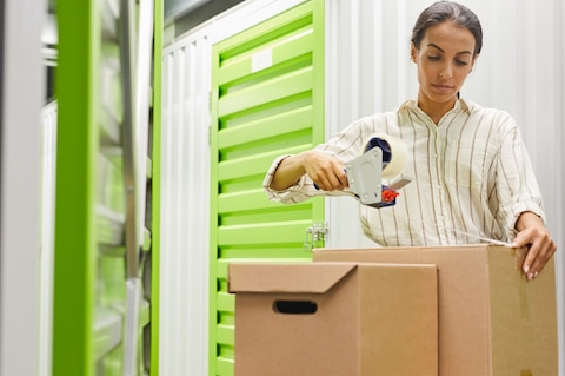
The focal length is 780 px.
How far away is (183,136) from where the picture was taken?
5093 millimetres

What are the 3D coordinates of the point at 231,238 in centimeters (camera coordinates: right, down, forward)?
(-29, 29, 449)

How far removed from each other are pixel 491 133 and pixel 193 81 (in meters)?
2.89

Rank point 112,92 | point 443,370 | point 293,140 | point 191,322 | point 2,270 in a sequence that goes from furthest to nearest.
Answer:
point 191,322
point 293,140
point 443,370
point 112,92
point 2,270

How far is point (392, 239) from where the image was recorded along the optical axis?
8.10ft

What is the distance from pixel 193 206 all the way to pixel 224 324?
81cm

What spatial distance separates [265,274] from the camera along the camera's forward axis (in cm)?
181

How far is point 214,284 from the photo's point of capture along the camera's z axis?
4664mm

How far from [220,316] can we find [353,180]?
267 cm

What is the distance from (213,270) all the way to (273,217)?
719mm

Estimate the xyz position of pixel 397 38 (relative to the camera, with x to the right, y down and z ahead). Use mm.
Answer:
(485, -631, 3287)

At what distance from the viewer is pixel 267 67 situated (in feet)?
13.9

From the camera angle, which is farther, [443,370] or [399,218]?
[399,218]

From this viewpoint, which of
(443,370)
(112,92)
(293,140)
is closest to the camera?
(112,92)

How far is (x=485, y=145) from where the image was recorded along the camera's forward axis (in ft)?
7.90

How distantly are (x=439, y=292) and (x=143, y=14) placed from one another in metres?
1.01

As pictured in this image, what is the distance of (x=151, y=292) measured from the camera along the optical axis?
7.99 feet

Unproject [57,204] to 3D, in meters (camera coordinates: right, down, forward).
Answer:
(-0.23, 0.02, 0.79)

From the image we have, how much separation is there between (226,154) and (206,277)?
0.76 metres

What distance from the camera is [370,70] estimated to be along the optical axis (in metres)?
3.48

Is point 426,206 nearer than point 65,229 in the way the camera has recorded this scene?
No

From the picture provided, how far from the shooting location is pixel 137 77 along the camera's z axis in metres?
1.55

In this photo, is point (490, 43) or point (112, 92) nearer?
point (112, 92)
